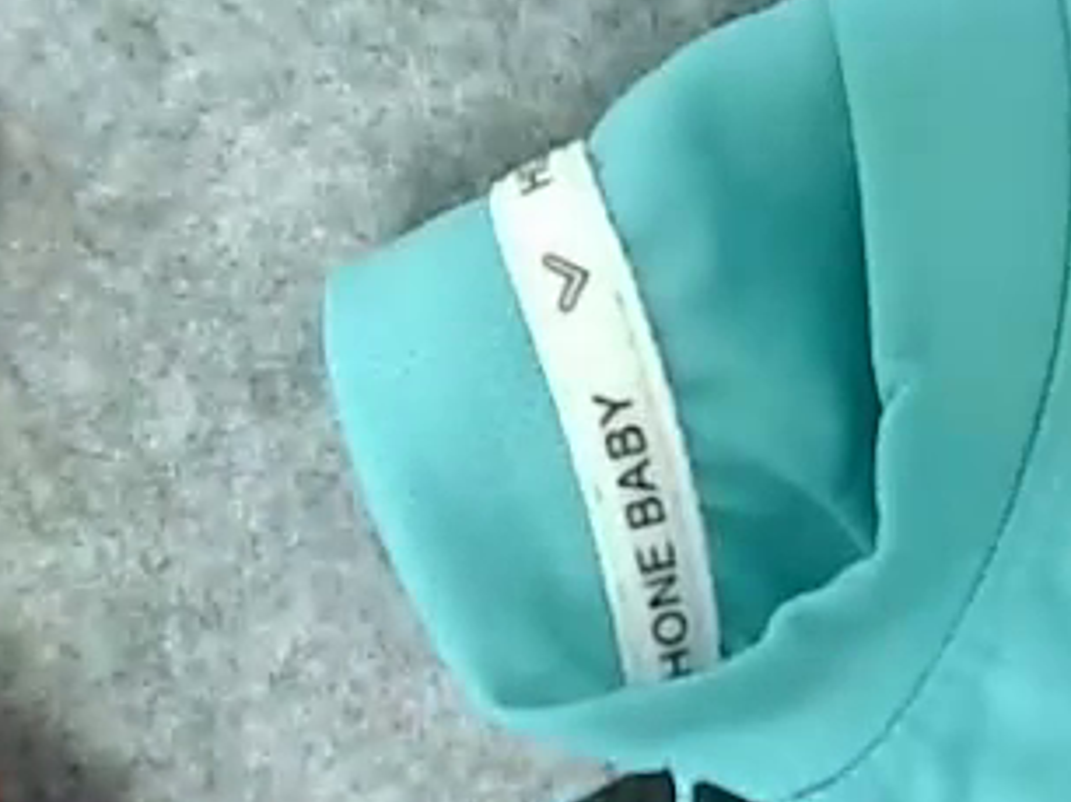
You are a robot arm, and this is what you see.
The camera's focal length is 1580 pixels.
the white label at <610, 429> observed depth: 15 centimetres.
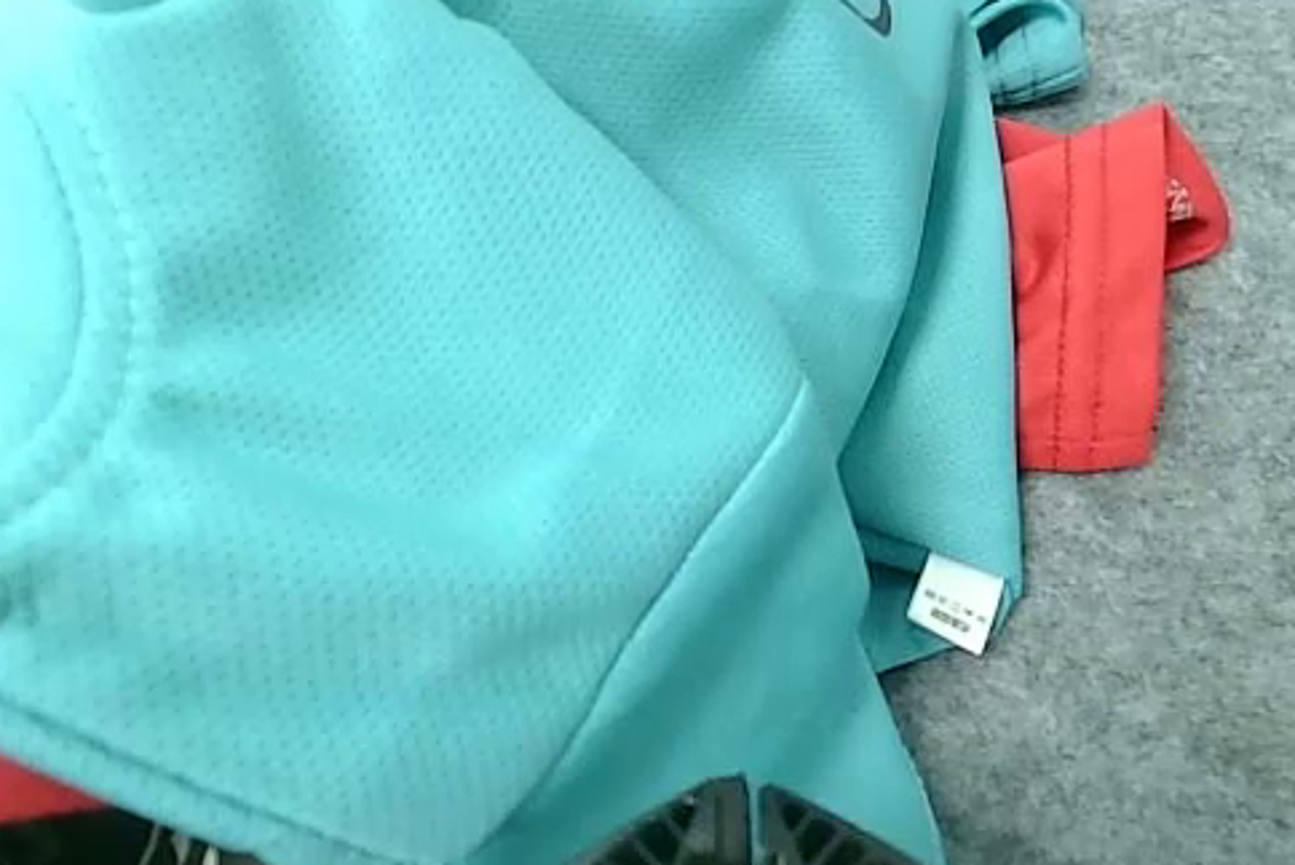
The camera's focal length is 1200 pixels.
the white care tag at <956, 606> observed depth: 19 centimetres.
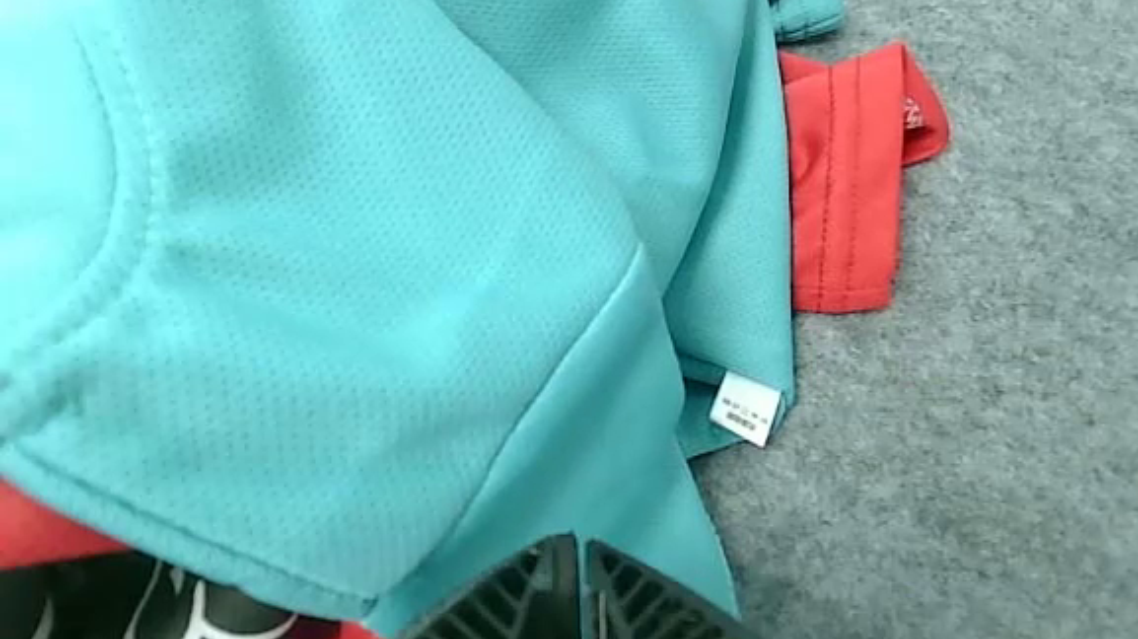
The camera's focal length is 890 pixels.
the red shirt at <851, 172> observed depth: 21 centimetres.
